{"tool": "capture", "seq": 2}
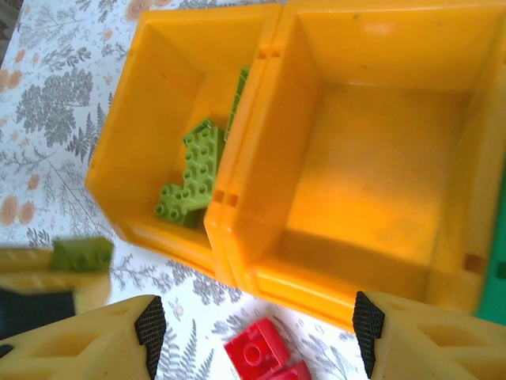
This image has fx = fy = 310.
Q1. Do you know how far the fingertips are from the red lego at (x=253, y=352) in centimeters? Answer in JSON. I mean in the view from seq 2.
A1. {"result_cm": 13.5}

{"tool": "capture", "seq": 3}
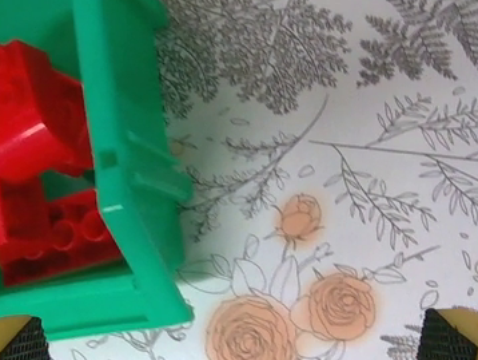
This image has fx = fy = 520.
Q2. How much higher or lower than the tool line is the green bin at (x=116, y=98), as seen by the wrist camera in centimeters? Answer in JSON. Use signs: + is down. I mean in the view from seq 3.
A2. {"down_cm": -0.8}

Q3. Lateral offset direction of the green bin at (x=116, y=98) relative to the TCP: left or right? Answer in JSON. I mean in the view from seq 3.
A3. {"result": "left"}

